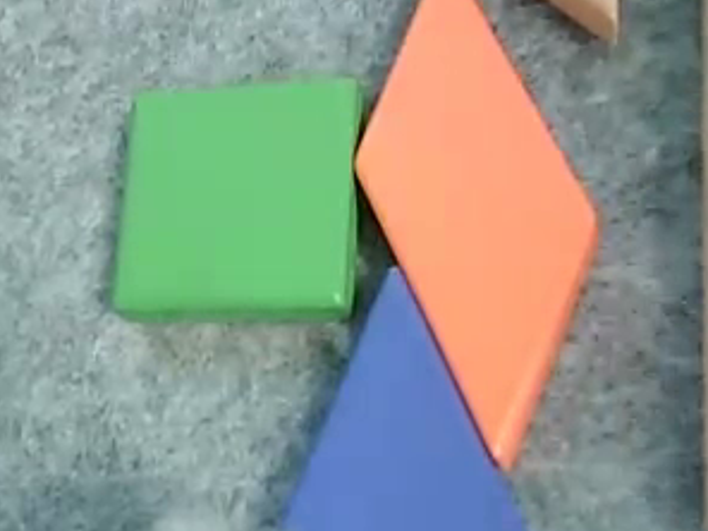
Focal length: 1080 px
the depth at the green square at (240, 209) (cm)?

15.9

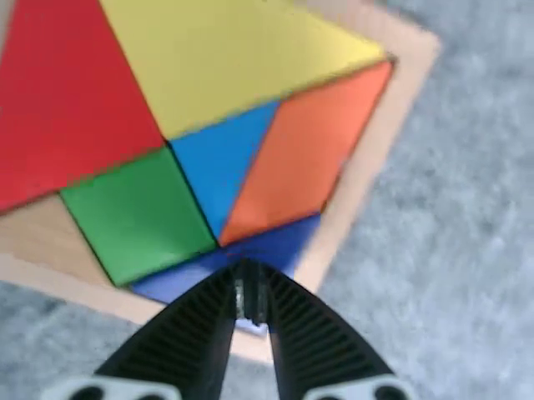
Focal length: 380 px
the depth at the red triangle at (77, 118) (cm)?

10.7

